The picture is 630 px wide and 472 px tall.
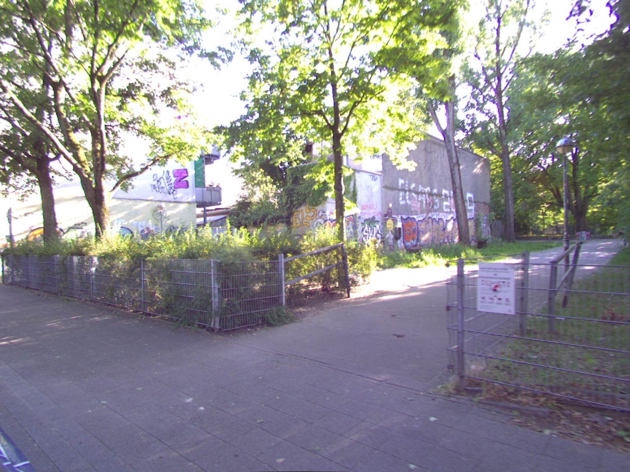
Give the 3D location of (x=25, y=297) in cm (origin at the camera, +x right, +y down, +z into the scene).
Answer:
(-834, 173, 1104)

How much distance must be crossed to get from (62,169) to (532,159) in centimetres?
4154

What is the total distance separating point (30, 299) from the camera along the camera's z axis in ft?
35.2

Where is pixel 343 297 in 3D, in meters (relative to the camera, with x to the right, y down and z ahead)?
(0.67, 1.39, 9.15)

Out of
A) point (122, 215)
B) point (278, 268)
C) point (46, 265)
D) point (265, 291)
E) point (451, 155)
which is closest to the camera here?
point (265, 291)

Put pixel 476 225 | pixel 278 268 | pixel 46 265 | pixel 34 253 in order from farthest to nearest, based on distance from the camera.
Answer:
pixel 476 225, pixel 34 253, pixel 46 265, pixel 278 268

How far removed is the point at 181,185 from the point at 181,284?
2012 cm

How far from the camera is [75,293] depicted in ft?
33.4

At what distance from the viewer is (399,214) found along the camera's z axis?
24048mm

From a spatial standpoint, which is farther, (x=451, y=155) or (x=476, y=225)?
(x=476, y=225)

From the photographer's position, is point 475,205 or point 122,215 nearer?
point 122,215

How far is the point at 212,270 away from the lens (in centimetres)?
656

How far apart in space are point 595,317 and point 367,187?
51.9 feet

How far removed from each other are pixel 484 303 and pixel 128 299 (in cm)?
713

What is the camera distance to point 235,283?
629cm

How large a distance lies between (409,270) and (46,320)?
11.8 meters

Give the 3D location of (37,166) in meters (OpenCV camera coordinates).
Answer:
(-9.71, -2.37, 13.45)

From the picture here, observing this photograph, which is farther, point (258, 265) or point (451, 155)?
point (451, 155)

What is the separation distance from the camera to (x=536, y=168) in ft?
135

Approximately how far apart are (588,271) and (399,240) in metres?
11.5

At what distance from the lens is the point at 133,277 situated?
7818 millimetres

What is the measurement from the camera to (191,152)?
42.5ft

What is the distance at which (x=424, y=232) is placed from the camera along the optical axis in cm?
2639
